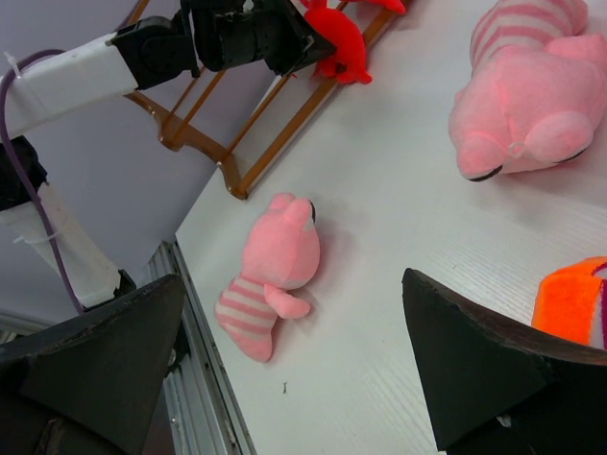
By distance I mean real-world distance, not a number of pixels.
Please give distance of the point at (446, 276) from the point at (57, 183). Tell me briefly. Looks like 79.5cm.
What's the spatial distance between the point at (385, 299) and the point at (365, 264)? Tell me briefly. Looks like 5.2cm.
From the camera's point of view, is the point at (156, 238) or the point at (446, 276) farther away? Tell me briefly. The point at (156, 238) sits farther back.
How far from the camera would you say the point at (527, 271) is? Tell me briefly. 28.9cm from the camera.
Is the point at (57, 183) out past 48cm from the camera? Yes.
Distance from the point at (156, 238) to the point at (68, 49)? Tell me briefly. My estimate is 42.8cm.
